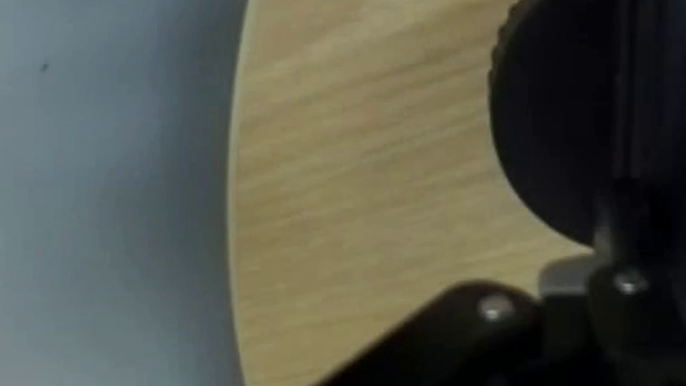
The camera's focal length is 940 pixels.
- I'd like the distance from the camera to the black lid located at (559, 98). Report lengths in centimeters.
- 19 cm
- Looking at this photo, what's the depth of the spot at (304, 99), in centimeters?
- 29 cm
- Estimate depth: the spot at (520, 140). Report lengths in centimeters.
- 20 cm
